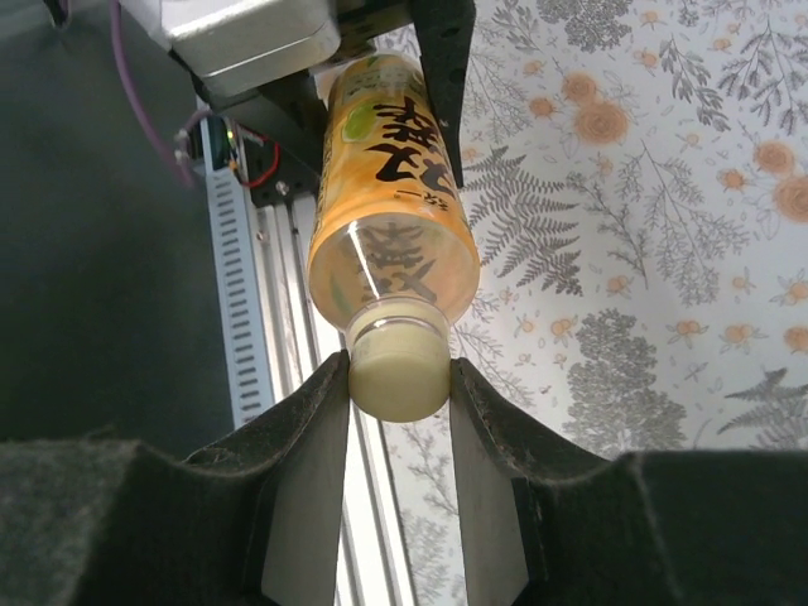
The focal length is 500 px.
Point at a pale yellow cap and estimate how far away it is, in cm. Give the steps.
Position in the image: (397, 340)
Edges: (396, 299), (401, 421)
Size in the image = √((401 − 396)² + (421 − 299)²) = 122 px
Actual size ≈ 3.6 cm
Distance from the camera = focal length × actual size ÷ size in the image = 500 × 3.6 ÷ 122 = 14.8 cm
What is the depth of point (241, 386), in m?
0.45
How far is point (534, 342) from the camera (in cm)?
41.2
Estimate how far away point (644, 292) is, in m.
0.41
